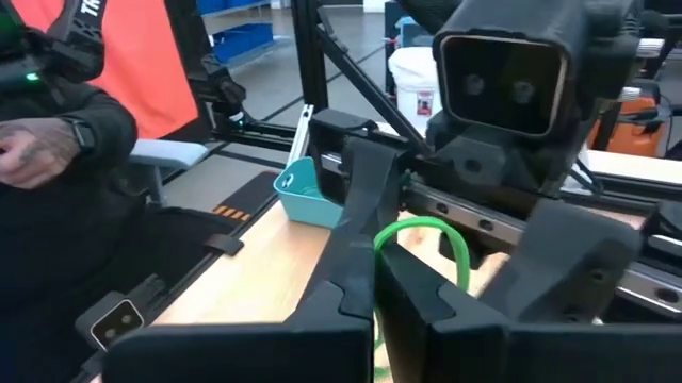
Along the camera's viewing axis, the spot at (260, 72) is 3.807 metres out.
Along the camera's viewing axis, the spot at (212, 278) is 0.433 metres out.
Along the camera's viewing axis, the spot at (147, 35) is 1.839 metres out.
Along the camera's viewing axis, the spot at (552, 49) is 0.108 metres out.
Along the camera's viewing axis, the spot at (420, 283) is 0.074 metres out.
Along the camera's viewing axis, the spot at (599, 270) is 0.105 metres out.
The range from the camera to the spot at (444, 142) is 0.154 metres.
